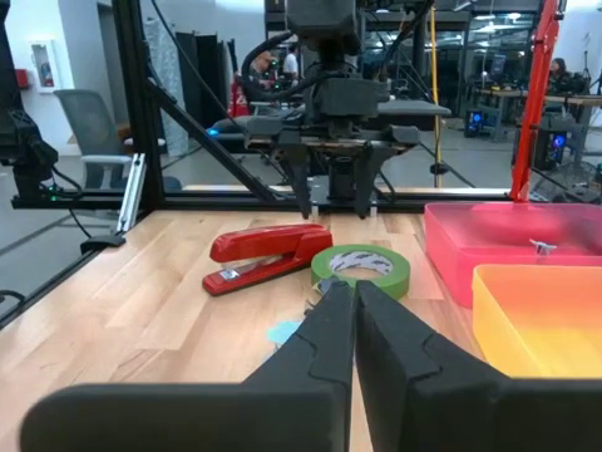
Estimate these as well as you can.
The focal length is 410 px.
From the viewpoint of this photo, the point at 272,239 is 0.51 m away.
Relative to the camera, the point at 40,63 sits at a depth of 4.67 m.
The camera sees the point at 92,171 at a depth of 2.16 m.
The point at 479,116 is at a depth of 5.96 m.
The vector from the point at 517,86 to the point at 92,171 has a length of 5.67 m.
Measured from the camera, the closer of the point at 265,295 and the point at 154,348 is the point at 154,348.
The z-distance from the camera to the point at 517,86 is 5.62 m.
